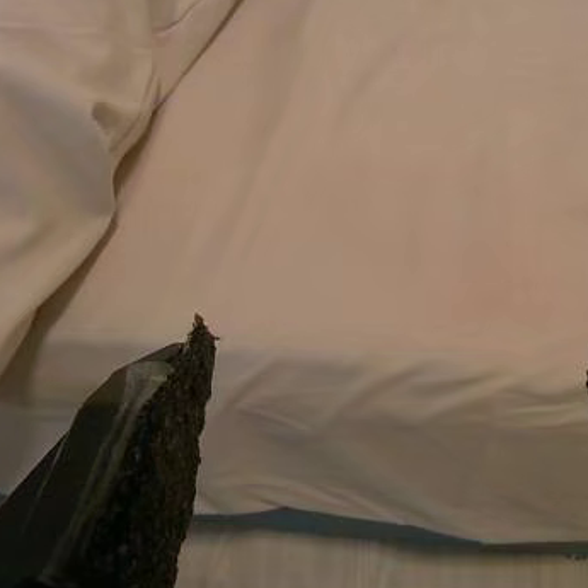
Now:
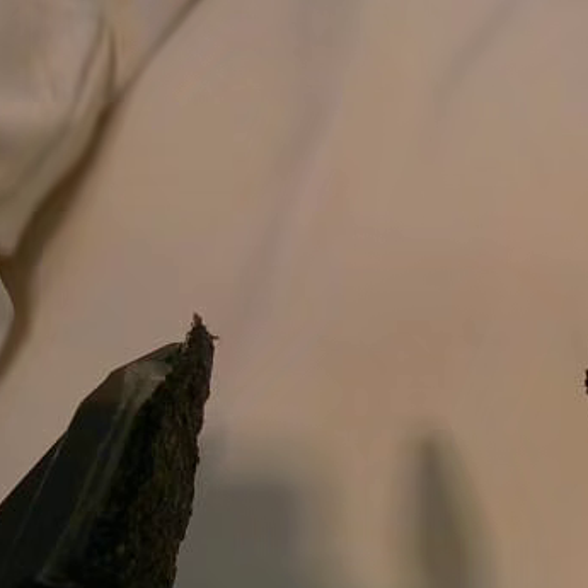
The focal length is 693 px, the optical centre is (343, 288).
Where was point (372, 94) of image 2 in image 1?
[314, 100]
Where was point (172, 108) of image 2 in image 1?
[198, 111]
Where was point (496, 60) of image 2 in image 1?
[387, 79]
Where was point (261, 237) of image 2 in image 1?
[253, 178]
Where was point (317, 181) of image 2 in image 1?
[283, 148]
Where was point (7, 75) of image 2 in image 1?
[119, 91]
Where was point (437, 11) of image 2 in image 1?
[352, 51]
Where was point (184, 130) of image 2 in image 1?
[206, 123]
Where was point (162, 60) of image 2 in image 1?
[189, 84]
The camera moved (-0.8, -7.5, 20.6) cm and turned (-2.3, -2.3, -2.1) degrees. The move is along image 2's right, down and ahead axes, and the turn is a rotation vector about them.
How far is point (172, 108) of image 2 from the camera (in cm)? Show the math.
In image 1: (198, 111)
Lens distortion: small
With the camera's turn undone = (198, 111) rotated by (2.3, 2.3, 2.1) degrees = (232, 78)
Shift in x = 232 - 172 = 60 px
Pixels from centre = 232 - 343 = -111 px
Depth = (focal length · move right - pixels from centre · move ahead) / shift = (693 · (-0.8) - (-111) · 20.6) / 60 = (-554.4 - (-2286.6)) / 60 = 1732.2 / 60 = 28.9 cm
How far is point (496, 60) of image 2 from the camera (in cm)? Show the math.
In image 1: (387, 79)
Lens distortion: small
With the camera's turn undone = (387, 79) rotated by (2.3, 2.3, 2.1) degrees = (424, 50)
Shift in x = 424 - 496 = -72 px
Pixels from centre = 424 - 343 = 81 px
Depth = (focal length · move right - pixels from centre · move ahead) / shift = (693 · (-0.8) - 81 · 20.6) / (-72) = (-554.4 - 1668.6) / (-72) = -2223 / (-72) = 30.9 cm
